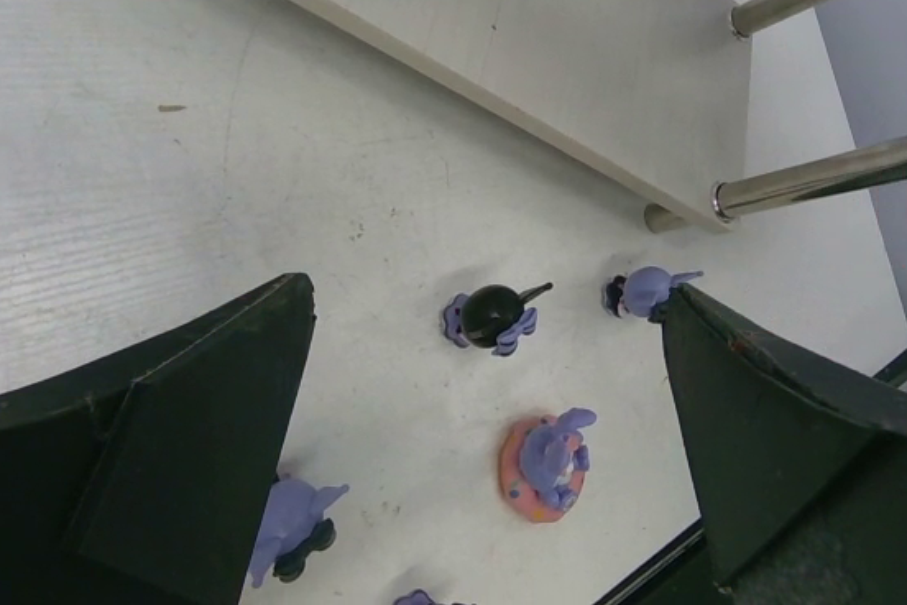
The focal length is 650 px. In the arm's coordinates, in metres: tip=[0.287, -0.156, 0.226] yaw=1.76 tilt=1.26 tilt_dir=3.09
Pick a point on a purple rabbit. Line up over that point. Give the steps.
Purple rabbit: at (639, 293)
Going straight down, the gripper lands at: (242, 351)
Error right in the image ≈ 0.236 m
Error up in the image ≈ 0.051 m
Image right, in the arm's axes = (cos(yaw), sin(yaw)) = (cos(1.76), sin(1.76)) = (-0.188, 0.982)
Image up, in the arm's axes = (-sin(yaw), cos(yaw)) = (-0.982, -0.188)
Move = error right × image right + error up × image up = 0.236 × (-0.188, 0.982) + 0.051 × (-0.982, -0.188) = (-0.094, 0.222) m
New position = tip + move = (0.287, -0.156) + (-0.094, 0.222) = (0.193, 0.066) m
Length of the move = √((-0.094)² + 0.222²) = 0.241 m
Lined up before the move (within 0.02 m)? 0.241 ≥ 0.02, so no
